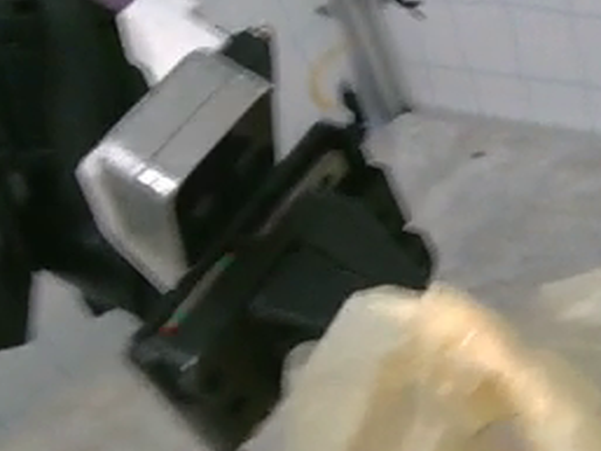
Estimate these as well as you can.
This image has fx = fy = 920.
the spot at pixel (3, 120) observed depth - 12.0 inches
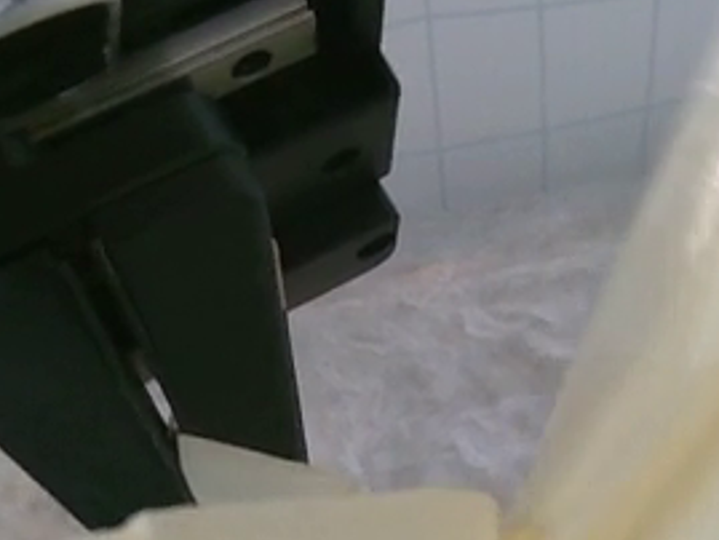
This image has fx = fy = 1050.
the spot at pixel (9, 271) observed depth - 4.9 inches
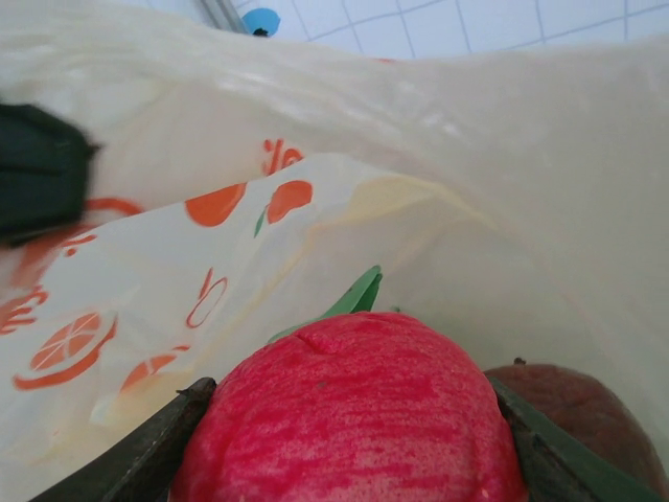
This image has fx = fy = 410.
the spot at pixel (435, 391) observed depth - 2.7 inches
